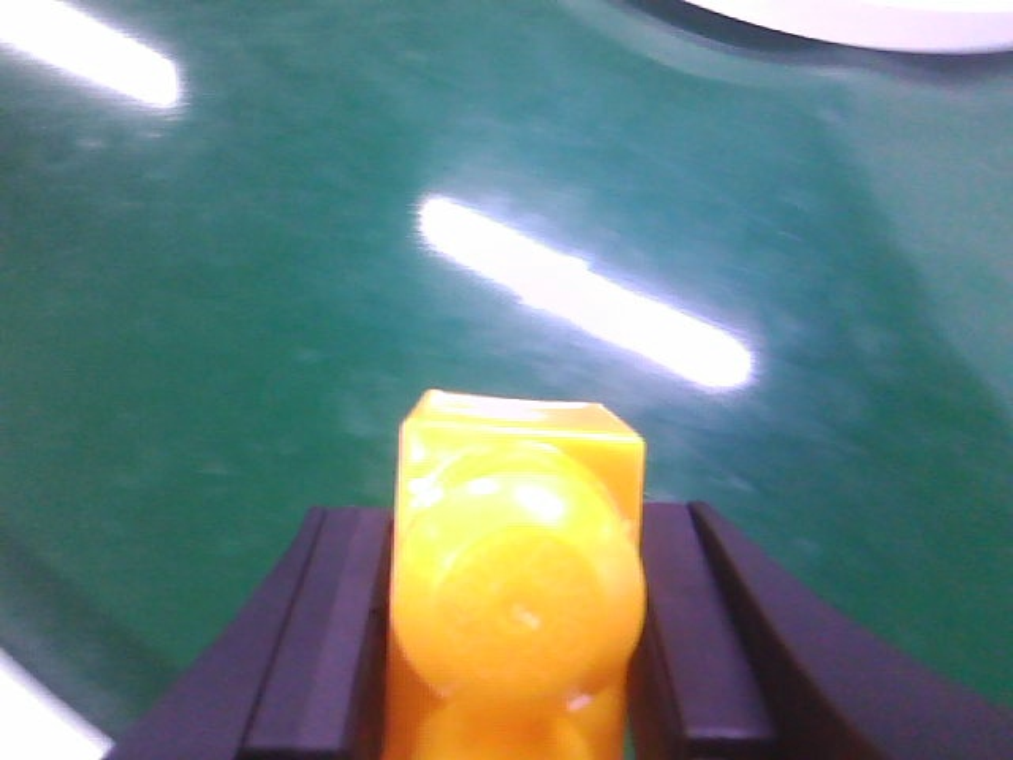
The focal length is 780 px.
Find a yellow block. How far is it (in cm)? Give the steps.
Position in the image: (515, 588)
Opposite edges: (391, 574), (644, 585)
Apparent size = √((644 - 391)² + (585 - 574)²) = 253 px
Physical size ≈ 3.0 cm
Distance = focal length · physical size / apparent size = 780 · 3.0 / 253 = 9.2 cm
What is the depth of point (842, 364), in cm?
39.3
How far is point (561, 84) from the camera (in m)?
0.477
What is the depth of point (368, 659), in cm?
8.6
